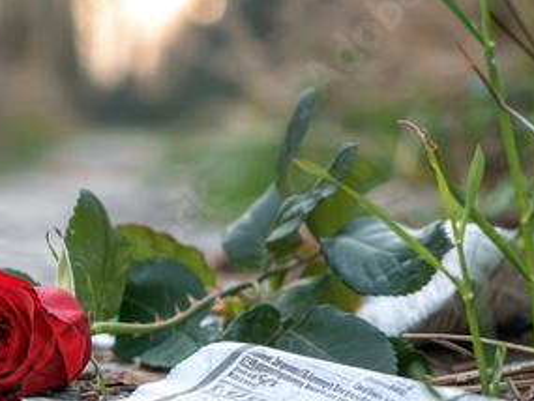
the red rose at (14, 338) depth (from camera)	71.4 centimeters
Euclidean distance the green leaf at (317, 336) to the red rose at (14, 338)	13.5 centimeters
straight-line distance the thin green stem at (186, 311) to pixel (64, 310)	9.5 centimeters
pixel (195, 268) range from camera	84.4 centimeters
the thin green stem at (186, 311) depth estimate	79.2 centimeters
camera-to-green leaf at (317, 336) distance	74.6 centimeters
